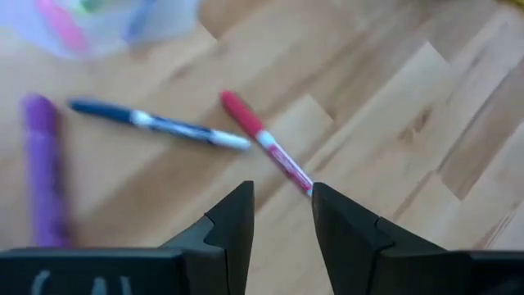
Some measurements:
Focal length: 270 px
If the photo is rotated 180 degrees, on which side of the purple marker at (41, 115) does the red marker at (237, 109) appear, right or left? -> left
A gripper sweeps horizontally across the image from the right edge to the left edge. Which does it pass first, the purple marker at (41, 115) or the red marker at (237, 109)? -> the red marker
